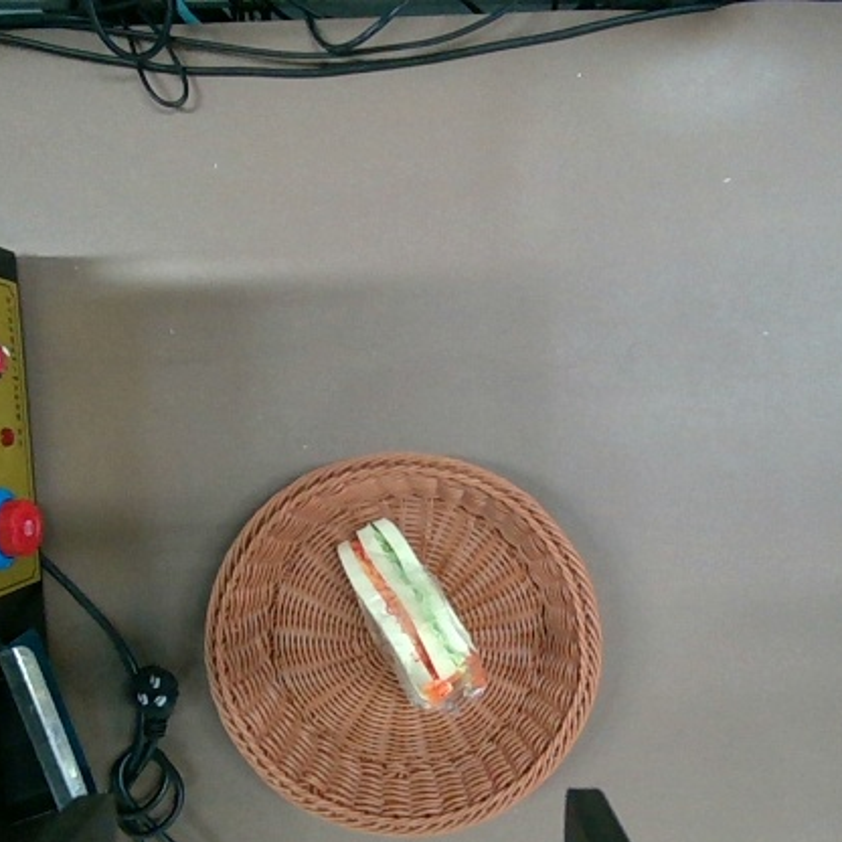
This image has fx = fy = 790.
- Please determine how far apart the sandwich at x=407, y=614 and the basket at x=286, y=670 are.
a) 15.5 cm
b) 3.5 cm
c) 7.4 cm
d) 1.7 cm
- a
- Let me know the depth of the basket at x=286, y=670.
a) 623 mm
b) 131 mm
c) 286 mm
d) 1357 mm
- a
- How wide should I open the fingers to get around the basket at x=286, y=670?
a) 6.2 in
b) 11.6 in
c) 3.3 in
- b
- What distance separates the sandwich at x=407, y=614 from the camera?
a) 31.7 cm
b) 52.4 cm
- b
